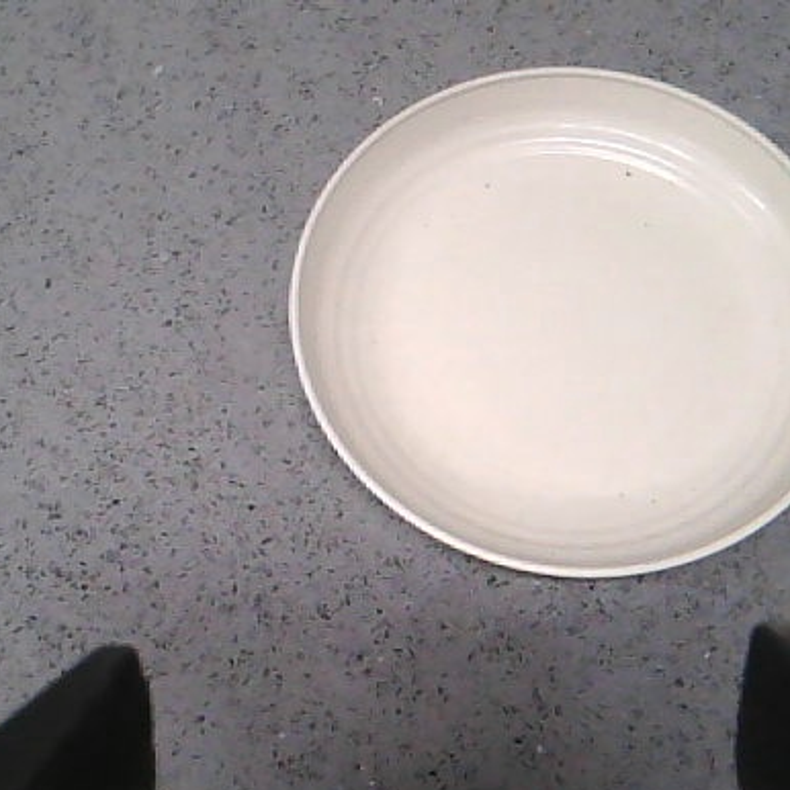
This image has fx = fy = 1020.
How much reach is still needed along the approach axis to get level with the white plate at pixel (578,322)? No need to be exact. about 256 millimetres
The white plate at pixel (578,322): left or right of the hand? right
